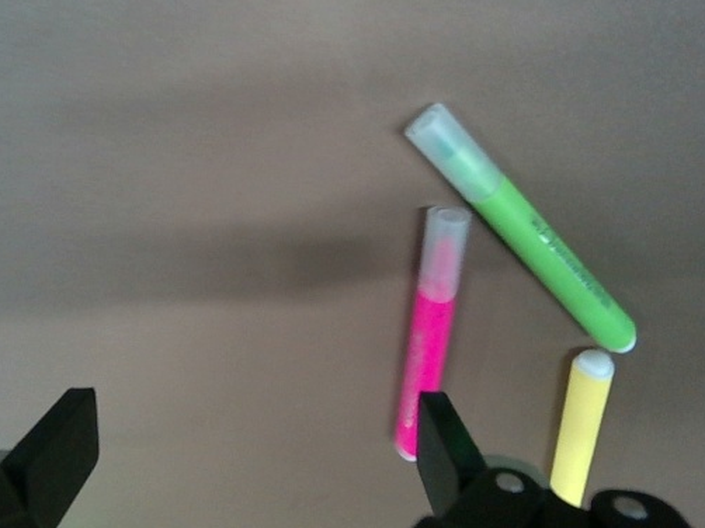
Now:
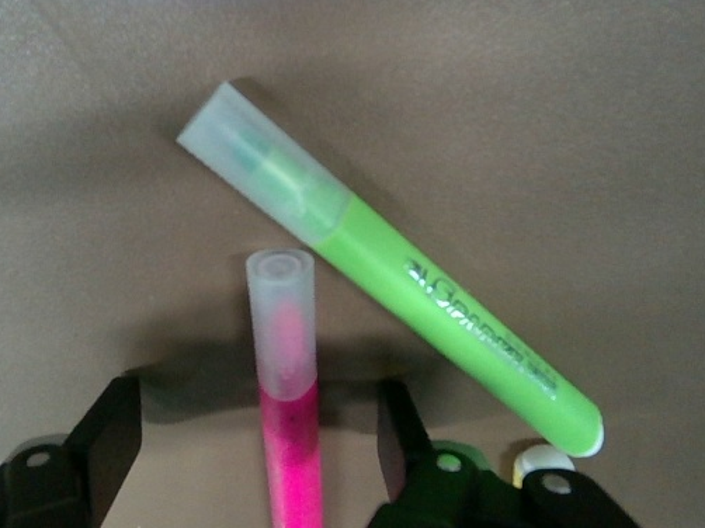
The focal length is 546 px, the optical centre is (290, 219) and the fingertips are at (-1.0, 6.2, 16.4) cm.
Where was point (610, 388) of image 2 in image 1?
[645, 302]
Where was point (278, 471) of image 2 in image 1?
[420, 349]
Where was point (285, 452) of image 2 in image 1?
[430, 341]
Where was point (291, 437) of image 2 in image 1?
[435, 327]
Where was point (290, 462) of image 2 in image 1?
[430, 344]
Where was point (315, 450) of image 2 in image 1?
[447, 333]
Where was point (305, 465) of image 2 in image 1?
[439, 345]
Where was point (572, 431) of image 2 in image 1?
[615, 335]
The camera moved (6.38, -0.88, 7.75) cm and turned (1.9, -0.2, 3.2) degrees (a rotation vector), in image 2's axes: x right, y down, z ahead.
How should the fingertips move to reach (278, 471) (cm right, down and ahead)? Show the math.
Same point in image 1: (420, 349)
Lens distortion: small
With the camera's turn undone = (420, 349) rotated by (-1.9, 0.2, -3.2) degrees = (431, 361)
Disparity in x = 431 - 278 = 153 px
Pixels from centre = 431 - 290 = 141 px
Depth = (focal length * move right - pixels from centre * move ahead) / disparity = (546 * 6.38 - 141 * 7.75) / 153 = (3483.48 - 1092.75) / 153 = 2390.73 / 153 = 15.6 cm
Right of the camera = (x - centre x) * depth / focal length = (278 - 290) * 15.6 / 546 = -0.3 cm
Down from the camera = (y - centre y) * depth / focal length = (471 - 219) * 15.6 / 546 = 7.2 cm
Offset = (right, down, depth) - fingertips = (-0.3, 7.2, 15.6) - (-1.0, 6.2, 16.4) = (0.7, 1.0, -0.8) cm
Between the fingers? yes
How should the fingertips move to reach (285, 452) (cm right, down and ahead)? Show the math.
Same point in image 1: (430, 341)
Lens distortion: small
With the camera's turn undone = (430, 341) rotated by (-1.9, 0.2, -3.2) degrees = (440, 352)
Disparity in x = 440 - 285 = 155 px
Pixels from centre = 440 - 290 = 150 px
Depth = (focal length * move right - pixels from centre * move ahead) / disparity = (546 * 6.38 - 150 * 7.75) / 155 = (3483.48 - 1162.5) / 155 = 2320.98 / 155 = 15.0 cm
Right of the camera = (x - centre x) * depth / focal length = (285 - 290) * 15.0 / 546 = -0.1 cm
Down from the camera = (y - centre y) * depth / focal length = (452 - 219) * 15.0 / 546 = 6.4 cm
Offset = (right, down, depth) - fingertips = (-0.1, 6.4, 15.0) - (-1.0, 6.2, 16.4) = (0.9, 0.2, -1.4) cm
Between the fingers? yes
